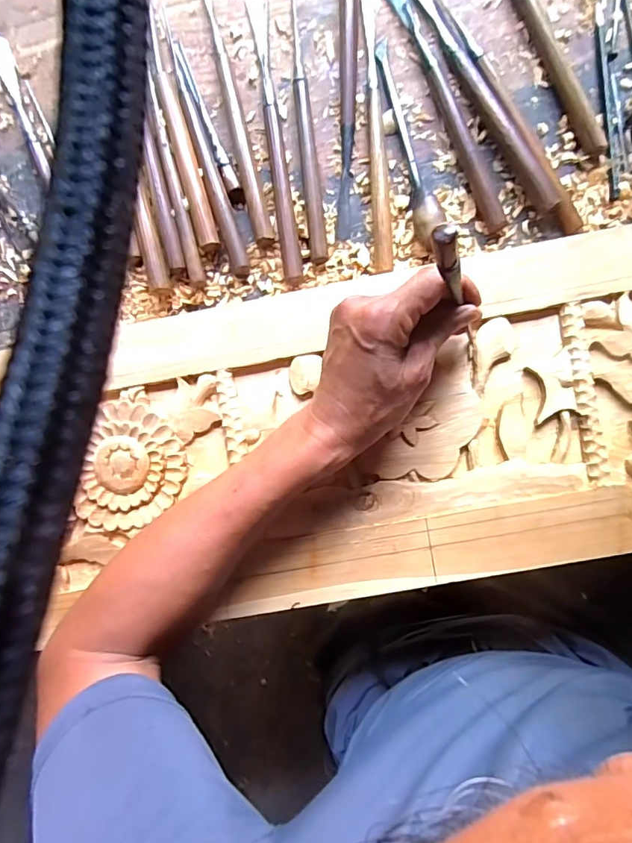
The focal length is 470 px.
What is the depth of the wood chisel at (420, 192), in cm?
41.8
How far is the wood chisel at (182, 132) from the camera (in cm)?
42.9
